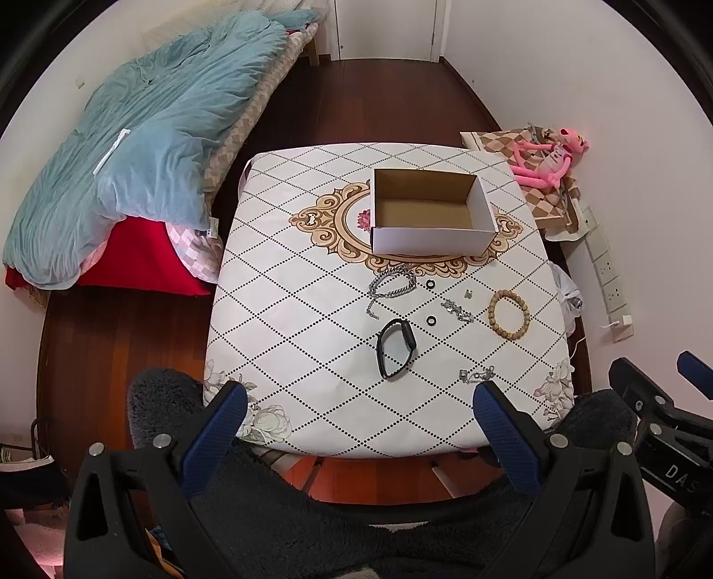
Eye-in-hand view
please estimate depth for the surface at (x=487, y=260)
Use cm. 41.1 cm
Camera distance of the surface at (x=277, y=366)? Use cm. 36.1 cm
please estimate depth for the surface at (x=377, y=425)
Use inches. 13.0 in
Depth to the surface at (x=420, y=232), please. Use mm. 356 mm
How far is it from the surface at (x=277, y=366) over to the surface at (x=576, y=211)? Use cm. 99.9 cm
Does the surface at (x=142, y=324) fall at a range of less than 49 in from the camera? yes
